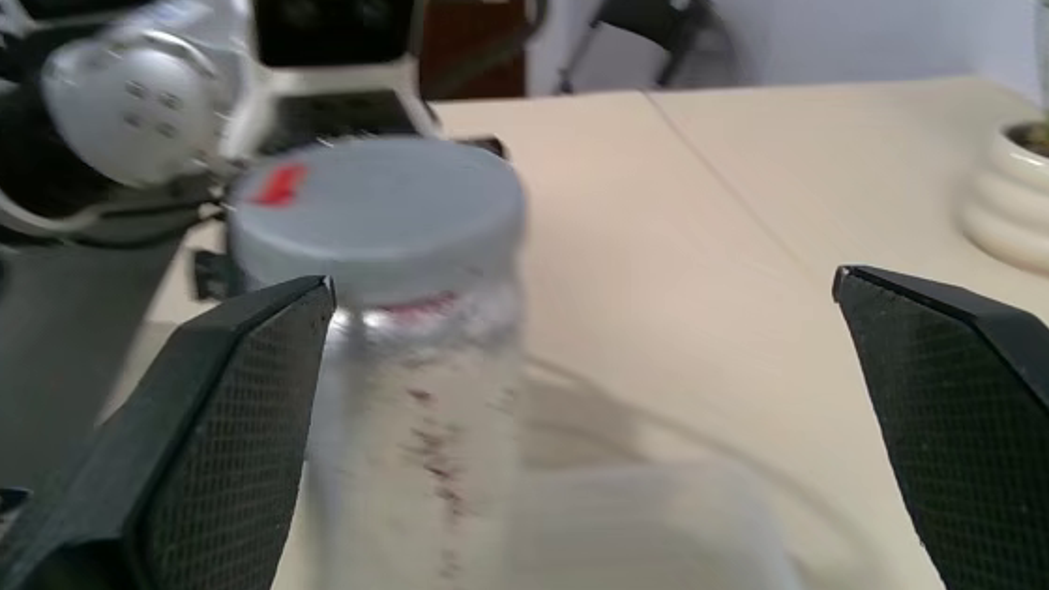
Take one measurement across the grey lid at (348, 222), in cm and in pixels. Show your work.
Real size ≈ 4.8 cm
Edge pixels: (230, 228), (522, 215)
Size in the image = √((522 - 230)² + (228 - 215)²) = 292 px
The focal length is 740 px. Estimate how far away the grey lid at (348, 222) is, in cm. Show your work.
Distance = focal length · real size / size in the image = 740 · 4.8 / 292 = 12.2 cm
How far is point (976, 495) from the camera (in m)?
0.07
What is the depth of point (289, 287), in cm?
9.1
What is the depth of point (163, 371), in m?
0.07
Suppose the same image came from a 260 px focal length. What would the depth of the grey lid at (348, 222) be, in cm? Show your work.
Distance = focal length · real size / size in the image = 260 · 4.8 / 292 = 4.3 cm
